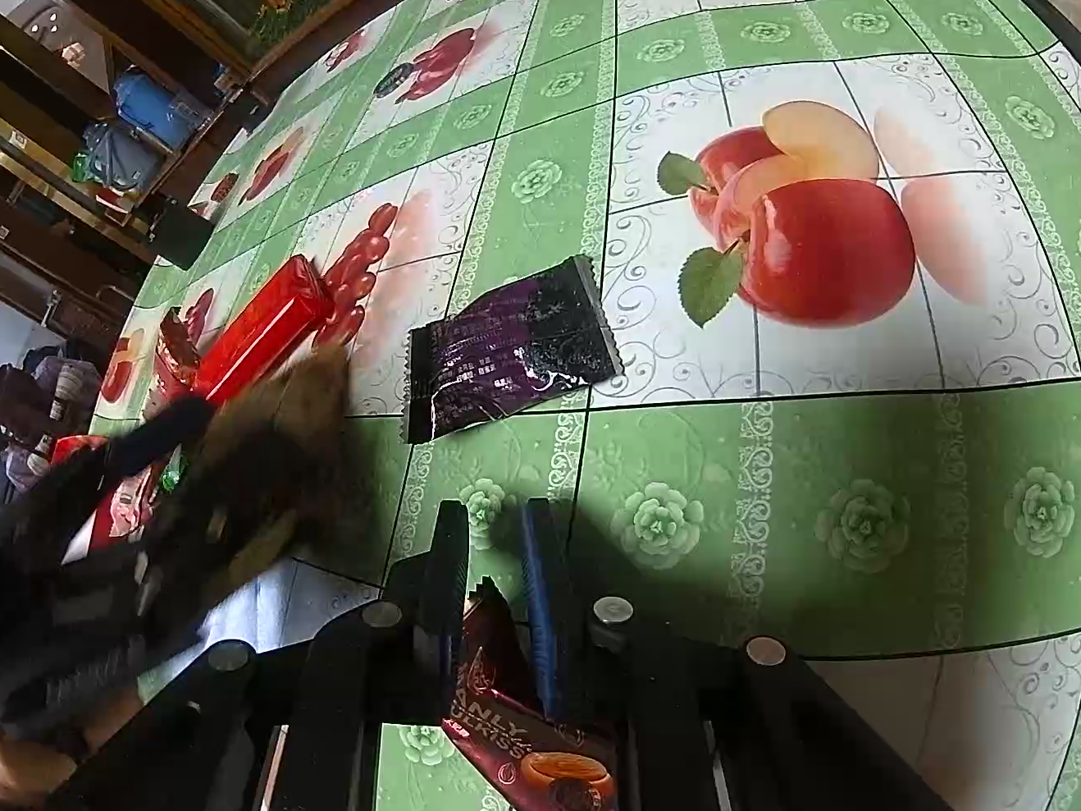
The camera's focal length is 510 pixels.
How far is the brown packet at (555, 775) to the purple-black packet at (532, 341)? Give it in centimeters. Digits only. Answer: 10.9
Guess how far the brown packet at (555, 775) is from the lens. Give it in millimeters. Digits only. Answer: 78
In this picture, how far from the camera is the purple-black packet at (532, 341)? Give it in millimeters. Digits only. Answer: 141
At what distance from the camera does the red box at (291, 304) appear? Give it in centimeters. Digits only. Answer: 21.9
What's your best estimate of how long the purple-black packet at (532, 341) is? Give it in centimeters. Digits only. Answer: 6.2
